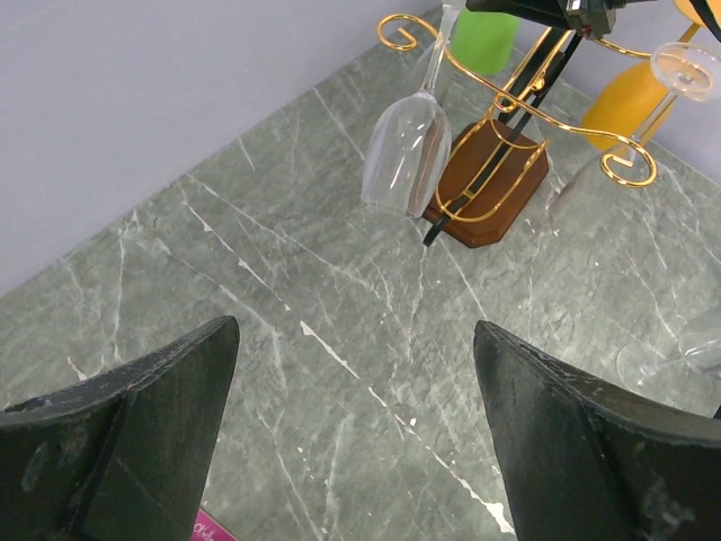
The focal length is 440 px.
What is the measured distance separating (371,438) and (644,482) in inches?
17.97

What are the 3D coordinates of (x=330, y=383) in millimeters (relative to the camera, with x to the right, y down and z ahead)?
(-33, 127, 510)

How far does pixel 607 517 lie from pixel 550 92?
2.584ft

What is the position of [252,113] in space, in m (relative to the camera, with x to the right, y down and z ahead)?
(-0.155, -0.233, 0.638)

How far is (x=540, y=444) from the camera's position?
0.312ft

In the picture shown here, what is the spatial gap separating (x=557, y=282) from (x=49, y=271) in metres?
0.651

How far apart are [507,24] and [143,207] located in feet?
1.726

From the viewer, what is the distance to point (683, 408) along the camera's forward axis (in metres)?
0.524

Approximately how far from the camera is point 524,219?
62.0cm

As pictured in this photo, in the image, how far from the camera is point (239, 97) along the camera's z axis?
1.961 ft

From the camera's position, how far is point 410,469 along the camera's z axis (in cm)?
47.8

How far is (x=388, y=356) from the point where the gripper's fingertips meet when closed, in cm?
38.8

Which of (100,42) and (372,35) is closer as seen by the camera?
(100,42)

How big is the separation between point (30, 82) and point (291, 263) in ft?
1.037

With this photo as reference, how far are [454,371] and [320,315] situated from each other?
0.574ft

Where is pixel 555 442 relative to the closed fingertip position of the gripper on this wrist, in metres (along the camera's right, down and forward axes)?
(0.038, 0.015, -0.062)

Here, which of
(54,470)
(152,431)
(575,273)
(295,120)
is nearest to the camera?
(54,470)

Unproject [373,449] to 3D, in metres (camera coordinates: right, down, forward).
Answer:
(0.015, 0.193, 0.484)

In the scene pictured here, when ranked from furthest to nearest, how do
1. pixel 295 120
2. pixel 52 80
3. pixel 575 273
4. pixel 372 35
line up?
1. pixel 372 35
2. pixel 295 120
3. pixel 575 273
4. pixel 52 80

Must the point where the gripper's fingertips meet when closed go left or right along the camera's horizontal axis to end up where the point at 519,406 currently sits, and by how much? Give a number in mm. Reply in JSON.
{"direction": "right", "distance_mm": 38}

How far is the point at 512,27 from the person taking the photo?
0.554m

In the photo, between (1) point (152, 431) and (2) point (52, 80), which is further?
(2) point (52, 80)

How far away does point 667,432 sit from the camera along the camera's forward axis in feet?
0.203

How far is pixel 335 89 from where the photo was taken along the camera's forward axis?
0.698 m

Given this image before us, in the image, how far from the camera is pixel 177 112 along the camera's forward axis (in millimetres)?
538

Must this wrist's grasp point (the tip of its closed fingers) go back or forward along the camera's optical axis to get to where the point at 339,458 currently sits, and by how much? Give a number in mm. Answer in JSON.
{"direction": "forward", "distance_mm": 329}

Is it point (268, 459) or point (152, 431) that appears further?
point (268, 459)
